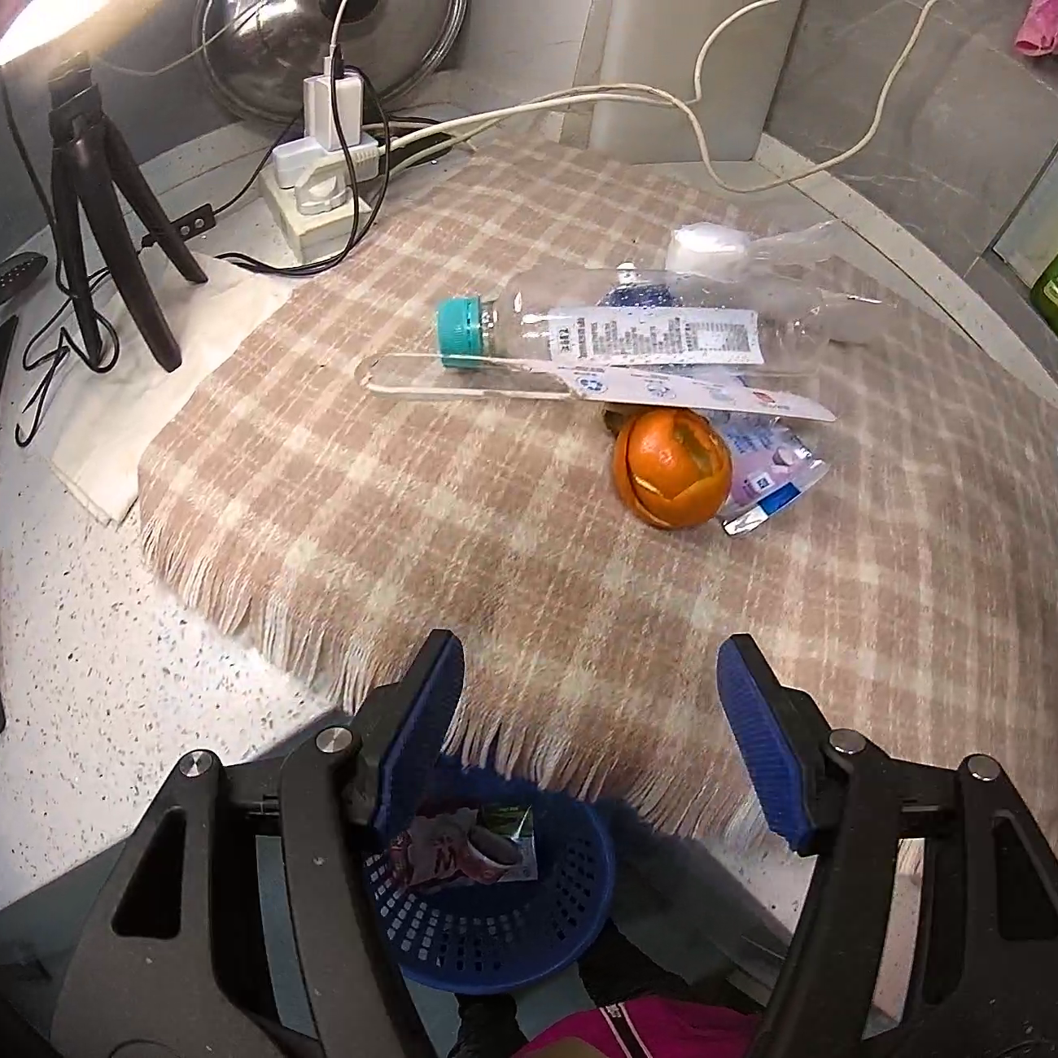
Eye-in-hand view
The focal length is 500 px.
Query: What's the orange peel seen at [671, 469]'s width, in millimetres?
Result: Just about 49 millimetres.
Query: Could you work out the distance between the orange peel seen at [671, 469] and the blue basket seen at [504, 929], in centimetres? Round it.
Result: 53 centimetres or so.
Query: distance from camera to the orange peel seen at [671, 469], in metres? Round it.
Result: About 0.19 metres.
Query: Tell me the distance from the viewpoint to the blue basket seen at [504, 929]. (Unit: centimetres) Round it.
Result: Estimated at 40 centimetres.
